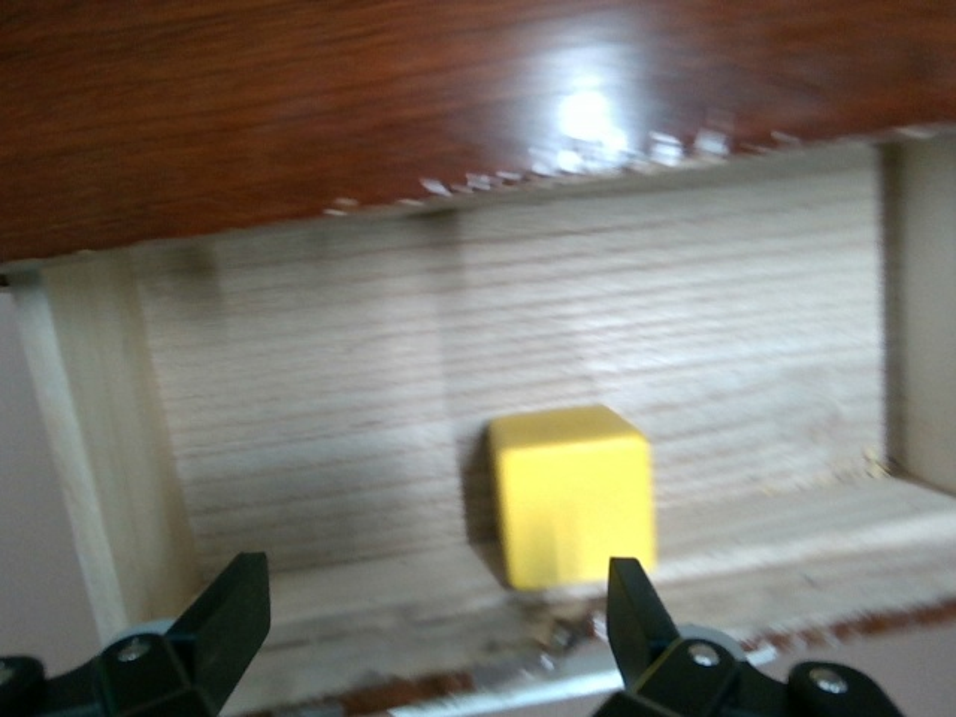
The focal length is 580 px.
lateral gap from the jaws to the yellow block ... 4.1 centimetres right
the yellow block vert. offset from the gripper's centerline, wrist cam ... 2.2 centimetres up
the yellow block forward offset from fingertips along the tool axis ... 2.9 centimetres
